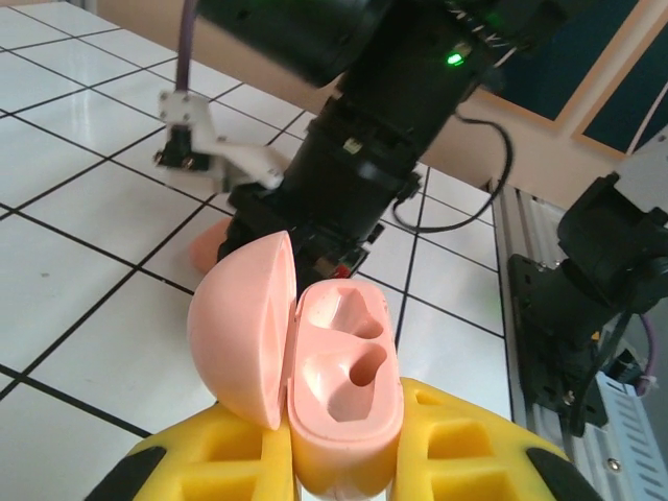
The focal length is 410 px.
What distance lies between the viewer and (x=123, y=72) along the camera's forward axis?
51.0 centimetres

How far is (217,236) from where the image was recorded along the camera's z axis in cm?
33.6

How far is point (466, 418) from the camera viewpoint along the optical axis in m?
0.07

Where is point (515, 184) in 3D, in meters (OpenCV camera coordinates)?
(0.291, -0.109, 0.653)

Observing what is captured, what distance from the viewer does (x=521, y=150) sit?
623mm

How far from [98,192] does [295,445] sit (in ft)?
1.13

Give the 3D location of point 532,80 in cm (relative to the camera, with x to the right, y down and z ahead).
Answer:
(27.9, -23.9, 56.9)

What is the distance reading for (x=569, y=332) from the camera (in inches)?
14.45

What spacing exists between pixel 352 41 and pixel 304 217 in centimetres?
8.1

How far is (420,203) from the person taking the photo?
0.51 metres

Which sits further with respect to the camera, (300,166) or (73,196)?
(73,196)

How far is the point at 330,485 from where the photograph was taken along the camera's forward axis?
69mm

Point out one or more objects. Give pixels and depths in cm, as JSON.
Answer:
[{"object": "white tiles", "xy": [73, 303], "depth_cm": 26.1}, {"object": "charging case", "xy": [342, 380], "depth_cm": 7.9}]

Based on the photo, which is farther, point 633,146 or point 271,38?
point 633,146

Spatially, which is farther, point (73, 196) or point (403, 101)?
point (73, 196)

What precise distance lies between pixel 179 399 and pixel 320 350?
19.3 cm

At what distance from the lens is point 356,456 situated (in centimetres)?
6.4

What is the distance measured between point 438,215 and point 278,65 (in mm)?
368
